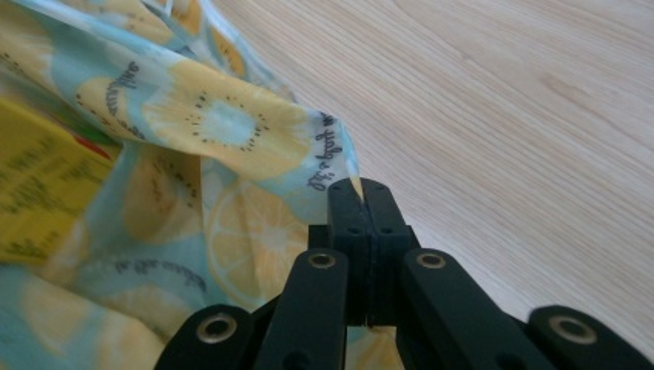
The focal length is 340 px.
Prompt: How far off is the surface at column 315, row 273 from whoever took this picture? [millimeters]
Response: ~67 mm.

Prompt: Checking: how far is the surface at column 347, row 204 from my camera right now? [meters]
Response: ~0.092 m.

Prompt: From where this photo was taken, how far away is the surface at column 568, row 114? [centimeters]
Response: ~14.5 cm.

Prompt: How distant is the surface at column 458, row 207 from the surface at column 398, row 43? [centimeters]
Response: ~8.8 cm.

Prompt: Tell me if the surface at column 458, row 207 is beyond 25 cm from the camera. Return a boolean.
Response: False

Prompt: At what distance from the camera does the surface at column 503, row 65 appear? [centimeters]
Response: ~15.7 cm.

